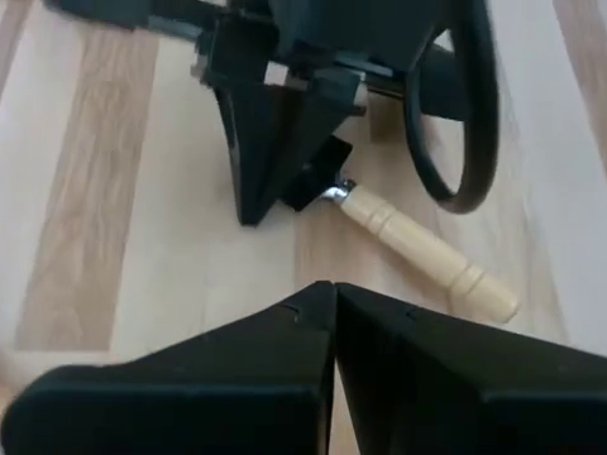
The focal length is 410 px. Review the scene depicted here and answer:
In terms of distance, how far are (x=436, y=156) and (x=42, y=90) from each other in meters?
0.238

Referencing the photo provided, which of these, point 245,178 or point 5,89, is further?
point 5,89

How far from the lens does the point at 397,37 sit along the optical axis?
0.124m

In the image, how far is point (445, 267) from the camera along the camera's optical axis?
0.203 m

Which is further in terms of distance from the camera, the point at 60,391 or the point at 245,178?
the point at 245,178

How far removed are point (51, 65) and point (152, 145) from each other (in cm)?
9.2

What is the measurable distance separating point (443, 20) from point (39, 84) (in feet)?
0.787

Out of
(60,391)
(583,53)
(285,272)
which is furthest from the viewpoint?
(583,53)

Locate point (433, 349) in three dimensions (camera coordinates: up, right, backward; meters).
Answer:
(-0.016, 0.017, -0.053)

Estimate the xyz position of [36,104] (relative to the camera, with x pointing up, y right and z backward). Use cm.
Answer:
(7.4, -16.0, -24.2)

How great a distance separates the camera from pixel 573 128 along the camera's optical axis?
243 millimetres

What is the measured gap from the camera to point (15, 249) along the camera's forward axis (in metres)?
0.208

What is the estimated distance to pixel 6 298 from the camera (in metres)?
0.199

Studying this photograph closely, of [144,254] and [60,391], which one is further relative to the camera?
[144,254]

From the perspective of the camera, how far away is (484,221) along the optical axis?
0.720 ft

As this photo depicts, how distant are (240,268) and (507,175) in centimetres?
15.5

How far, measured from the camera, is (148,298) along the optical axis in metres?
0.200

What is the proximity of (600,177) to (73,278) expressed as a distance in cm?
28.7

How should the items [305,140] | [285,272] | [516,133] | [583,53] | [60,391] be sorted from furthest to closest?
[583,53]
[516,133]
[285,272]
[305,140]
[60,391]

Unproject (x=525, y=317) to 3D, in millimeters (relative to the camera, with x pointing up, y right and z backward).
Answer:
(-44, 108, -201)

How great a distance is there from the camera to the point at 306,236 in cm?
21.4

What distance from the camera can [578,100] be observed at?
250 mm

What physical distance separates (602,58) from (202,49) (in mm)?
252
